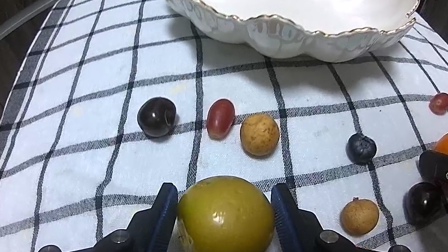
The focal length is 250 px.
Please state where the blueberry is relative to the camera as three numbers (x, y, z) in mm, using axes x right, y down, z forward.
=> (92, 16, 151)
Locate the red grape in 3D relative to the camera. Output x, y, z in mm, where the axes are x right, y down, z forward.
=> (-2, -4, 169)
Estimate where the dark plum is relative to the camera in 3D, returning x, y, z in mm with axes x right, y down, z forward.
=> (-45, -5, 163)
